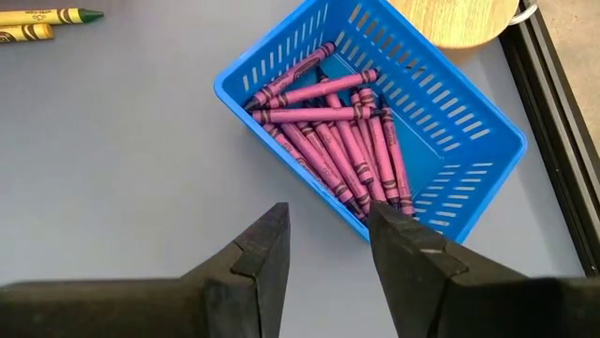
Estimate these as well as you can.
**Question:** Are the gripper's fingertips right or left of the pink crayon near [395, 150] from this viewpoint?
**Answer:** left

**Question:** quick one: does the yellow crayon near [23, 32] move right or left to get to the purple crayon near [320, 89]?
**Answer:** right

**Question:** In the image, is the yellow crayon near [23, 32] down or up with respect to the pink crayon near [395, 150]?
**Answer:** up

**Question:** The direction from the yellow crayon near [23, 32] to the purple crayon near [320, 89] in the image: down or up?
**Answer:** down

